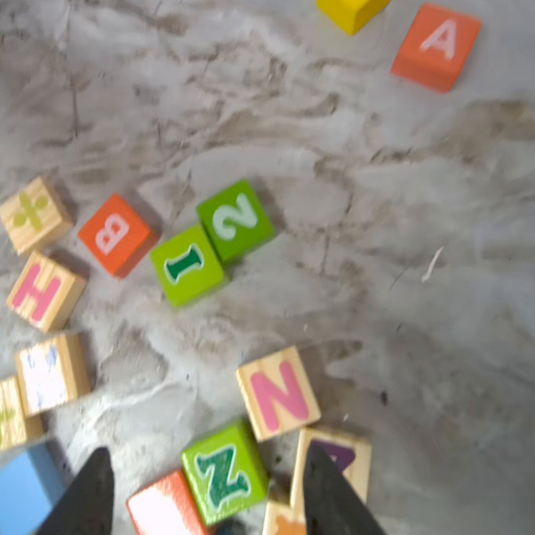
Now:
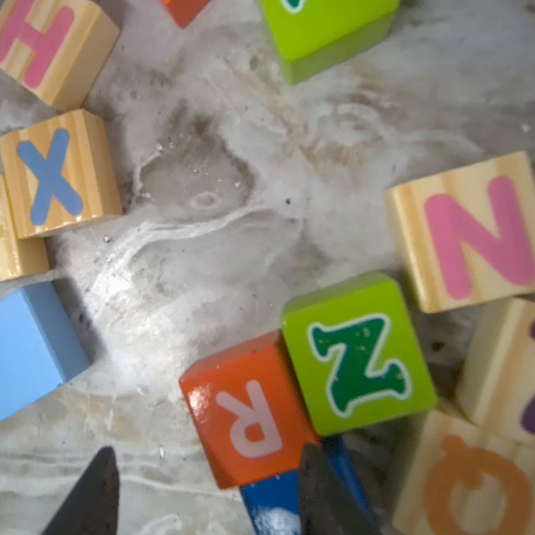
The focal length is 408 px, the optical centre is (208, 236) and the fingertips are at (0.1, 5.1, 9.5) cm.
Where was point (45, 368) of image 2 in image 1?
[41, 503]
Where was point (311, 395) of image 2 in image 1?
[199, 500]
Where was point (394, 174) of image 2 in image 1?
[243, 357]
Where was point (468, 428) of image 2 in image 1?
[287, 510]
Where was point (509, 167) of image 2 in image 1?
[287, 355]
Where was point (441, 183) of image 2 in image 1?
[257, 366]
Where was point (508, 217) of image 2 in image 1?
[290, 383]
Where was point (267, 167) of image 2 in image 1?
[174, 356]
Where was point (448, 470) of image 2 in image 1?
out of view
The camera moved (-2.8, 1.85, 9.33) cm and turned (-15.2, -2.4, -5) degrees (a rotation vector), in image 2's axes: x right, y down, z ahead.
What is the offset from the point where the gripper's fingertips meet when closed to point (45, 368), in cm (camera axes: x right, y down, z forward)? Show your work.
In image 1: (41, 503)
Lens distortion: small
Corrected for the turn = (41, 503) rotated by (15.2, 2.4, 5) degrees = (63, 354)
Shift in x = 63 - 45 = 18 px
Pixels from centre = 63 - 208 = -145 px
Depth = (focal length * move right - pixels from centre * move ahead) / shift = (408 * (-2.8) - (-145) * 9.33) / 18 = (-1142.4 - (-1352.85)) / 18 = 210.45 / 18 = 11.7 cm
Right of the camera: about -4.7 cm
Down from the camera: about 3.5 cm
From the fingertips = (right, down, depth) - fingertips = (-4.7, 3.5, 11.7) - (0.1, 5.1, 9.5) = (-4.8, -1.6, 2.2) cm
Would closing now pinch that exact spot? no
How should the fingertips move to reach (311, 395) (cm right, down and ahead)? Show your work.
In image 1: (199, 500)
Lens distortion: small
Corrected for the turn = (199, 500) rotated by (15.2, 2.4, 5) degrees = (200, 365)
Shift in x = 200 - 311 = -111 px
Pixels from centre = 200 - 208 = -8 px
Depth = (focal length * move right - pixels from centre * move ahead) / shift = (408 * (-2.8) - (-8) * 9.33) / (-111) = (-1142.4 - (-74.64)) / (-111) = -1067.76 / (-111) = 9.6 cm
Right of the camera: about 2.4 cm
Down from the camera: about 3.5 cm
From the fingertips = (right, down, depth) - fingertips = (2.4, 3.5, 9.6) - (0.1, 5.1, 9.5) = (2.3, -1.6, 0.1) cm
Would closing now pinch that exact spot? maybe
